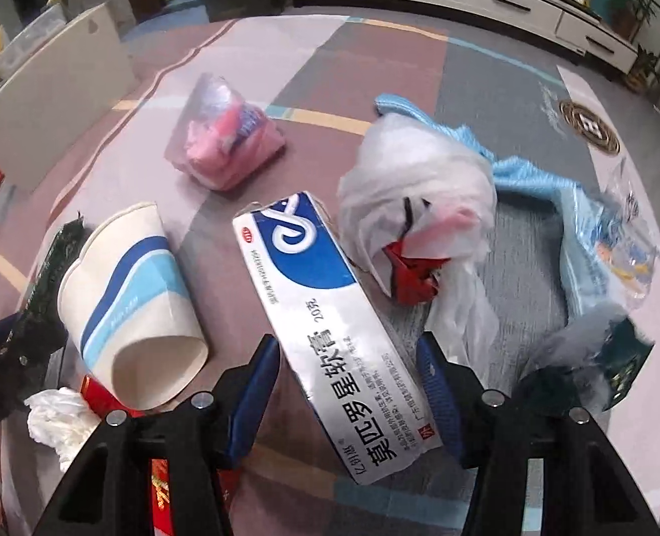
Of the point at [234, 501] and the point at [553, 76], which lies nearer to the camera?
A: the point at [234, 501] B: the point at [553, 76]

A

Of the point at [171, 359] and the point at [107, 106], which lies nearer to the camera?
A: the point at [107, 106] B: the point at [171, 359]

B

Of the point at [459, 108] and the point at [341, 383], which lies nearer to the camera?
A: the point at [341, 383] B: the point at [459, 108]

A

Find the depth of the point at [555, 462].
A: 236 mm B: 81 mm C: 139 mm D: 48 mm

D

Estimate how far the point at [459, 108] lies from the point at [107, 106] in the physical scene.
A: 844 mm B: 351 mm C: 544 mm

B

